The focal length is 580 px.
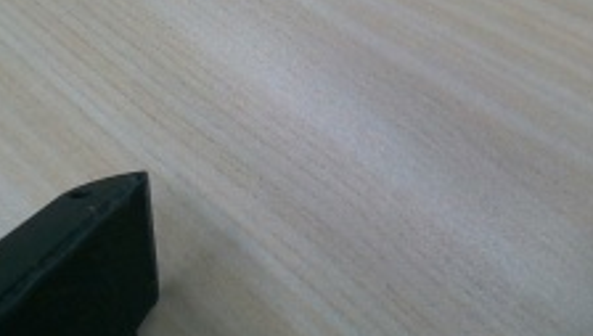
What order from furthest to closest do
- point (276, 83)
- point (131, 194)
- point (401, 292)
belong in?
point (276, 83) > point (401, 292) > point (131, 194)

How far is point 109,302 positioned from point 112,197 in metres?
0.013

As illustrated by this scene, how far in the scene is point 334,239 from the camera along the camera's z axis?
0.344 feet

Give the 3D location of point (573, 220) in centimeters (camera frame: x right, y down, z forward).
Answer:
(5.1, 1.0, 10.1)

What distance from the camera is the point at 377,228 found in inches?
4.13

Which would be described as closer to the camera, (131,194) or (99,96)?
(131,194)

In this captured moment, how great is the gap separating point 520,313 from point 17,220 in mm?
92

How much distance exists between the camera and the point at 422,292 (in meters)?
0.099

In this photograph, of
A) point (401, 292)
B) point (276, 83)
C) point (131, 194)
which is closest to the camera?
point (131, 194)

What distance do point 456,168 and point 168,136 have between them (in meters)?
0.057

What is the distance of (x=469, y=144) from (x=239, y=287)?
0.168ft

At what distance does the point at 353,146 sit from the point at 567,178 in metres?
0.042

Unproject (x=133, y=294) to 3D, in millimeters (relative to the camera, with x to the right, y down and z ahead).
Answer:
(-22, 17, 81)

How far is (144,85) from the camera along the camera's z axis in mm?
124

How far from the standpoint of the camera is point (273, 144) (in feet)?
0.376

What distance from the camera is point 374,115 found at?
0.377 ft

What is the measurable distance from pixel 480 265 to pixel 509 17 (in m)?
0.057

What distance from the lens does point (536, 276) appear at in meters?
0.098

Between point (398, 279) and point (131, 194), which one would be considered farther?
point (398, 279)

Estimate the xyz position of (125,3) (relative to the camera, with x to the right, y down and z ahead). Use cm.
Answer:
(-3.8, -3.7, 13.4)

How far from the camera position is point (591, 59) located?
0.115 metres

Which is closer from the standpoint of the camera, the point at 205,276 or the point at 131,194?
the point at 131,194

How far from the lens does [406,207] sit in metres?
0.106
